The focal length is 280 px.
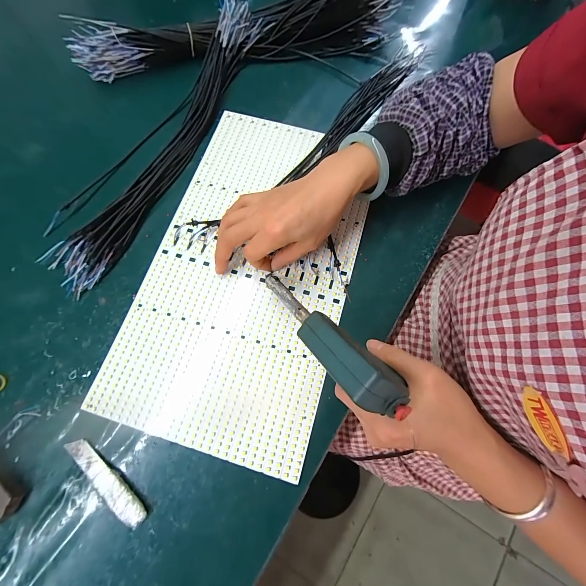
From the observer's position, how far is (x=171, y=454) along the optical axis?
0.907 feet

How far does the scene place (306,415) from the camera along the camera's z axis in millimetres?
286

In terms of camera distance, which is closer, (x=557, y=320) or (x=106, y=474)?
(x=557, y=320)

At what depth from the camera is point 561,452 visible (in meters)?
0.166

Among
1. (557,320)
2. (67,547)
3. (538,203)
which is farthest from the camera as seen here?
(67,547)

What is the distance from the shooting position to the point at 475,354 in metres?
0.218

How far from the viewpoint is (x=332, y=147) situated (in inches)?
14.44

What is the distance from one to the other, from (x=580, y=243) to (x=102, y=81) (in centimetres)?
59.4

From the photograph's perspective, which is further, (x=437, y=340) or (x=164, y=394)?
(x=437, y=340)

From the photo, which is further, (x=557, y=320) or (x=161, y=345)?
(x=161, y=345)

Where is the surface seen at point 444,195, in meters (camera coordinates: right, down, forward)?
(0.196, -0.126, 0.356)

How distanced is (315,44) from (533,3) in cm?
39.2

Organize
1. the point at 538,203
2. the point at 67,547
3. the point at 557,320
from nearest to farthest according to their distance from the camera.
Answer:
the point at 557,320, the point at 538,203, the point at 67,547

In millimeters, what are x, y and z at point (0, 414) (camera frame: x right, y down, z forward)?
(-305, 127, 288)

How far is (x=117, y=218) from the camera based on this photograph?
0.334m

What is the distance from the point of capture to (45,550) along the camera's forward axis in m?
0.256

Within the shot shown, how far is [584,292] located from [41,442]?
1.515ft

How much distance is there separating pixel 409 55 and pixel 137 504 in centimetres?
68.0

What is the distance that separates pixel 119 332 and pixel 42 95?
0.362 meters

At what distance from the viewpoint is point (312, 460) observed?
281 mm

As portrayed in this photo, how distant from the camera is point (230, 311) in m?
0.319

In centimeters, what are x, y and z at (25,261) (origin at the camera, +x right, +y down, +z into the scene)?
(-32.4, -3.9, 33.4)

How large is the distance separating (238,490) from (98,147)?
459 mm
